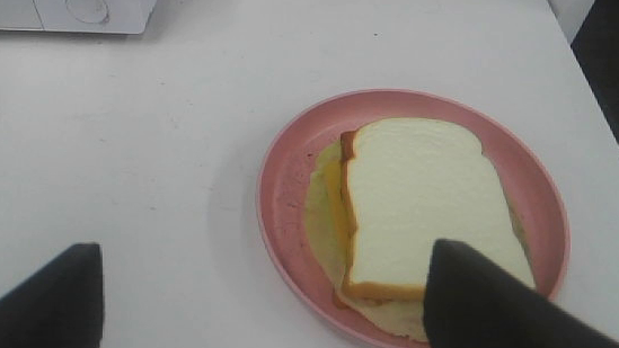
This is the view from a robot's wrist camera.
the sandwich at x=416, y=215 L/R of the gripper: right
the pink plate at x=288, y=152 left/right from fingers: 0.024 metres right
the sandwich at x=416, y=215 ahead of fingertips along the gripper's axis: 0.211 metres
